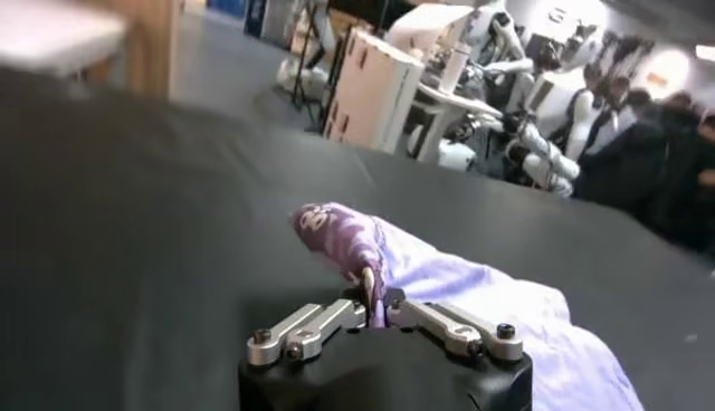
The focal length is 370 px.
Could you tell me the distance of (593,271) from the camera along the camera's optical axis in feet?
1.570

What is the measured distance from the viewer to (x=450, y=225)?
595 millimetres

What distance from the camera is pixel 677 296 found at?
434 mm

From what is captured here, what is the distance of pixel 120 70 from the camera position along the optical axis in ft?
3.906

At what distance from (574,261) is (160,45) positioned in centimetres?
123.2

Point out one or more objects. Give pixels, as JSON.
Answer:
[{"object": "shirt", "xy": [469, 290]}]

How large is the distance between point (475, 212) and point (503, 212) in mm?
50

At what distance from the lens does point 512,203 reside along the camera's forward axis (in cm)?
67.6

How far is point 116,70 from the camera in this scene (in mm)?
1191

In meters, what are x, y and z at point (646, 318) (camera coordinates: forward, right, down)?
(0.396, 0.314, 0.122)

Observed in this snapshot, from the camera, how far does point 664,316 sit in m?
0.400

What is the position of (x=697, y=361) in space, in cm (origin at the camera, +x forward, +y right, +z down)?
(34.1, 31.7, 14.4)

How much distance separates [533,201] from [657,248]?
203 millimetres

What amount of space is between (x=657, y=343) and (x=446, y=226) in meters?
0.296

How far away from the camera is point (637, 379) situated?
32.1 cm
